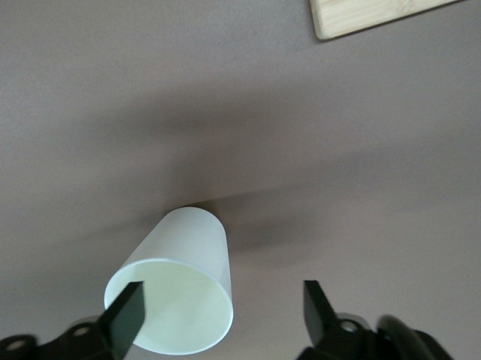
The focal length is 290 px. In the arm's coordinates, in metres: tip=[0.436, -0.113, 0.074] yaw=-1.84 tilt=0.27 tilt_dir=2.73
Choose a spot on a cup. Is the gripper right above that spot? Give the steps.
Cup: at (181, 260)
Spot straight below the gripper: (223, 279)
Error right in the picture ≈ -0.023 m
Error up in the picture ≈ 0.016 m
Picture right, in the arm's axes = (cos(yaw), sin(yaw)) = (cos(-1.84), sin(-1.84)) = (-0.266, -0.964)
Picture up, in the arm's axes = (-sin(yaw), cos(yaw)) = (0.964, -0.266)
Move = error right × picture right + error up × picture up = -0.023 × (-0.266, -0.964) + 0.016 × (0.964, -0.266) = (0.022, 0.018) m
Target = tip + move = (0.436, -0.113) + (0.022, 0.018) = (0.458, -0.095) m
Length of the move = √(0.022² + 0.018²) = 0.028 m
Lined up (within 0.02 m)? 0.028 ≥ 0.02, so no
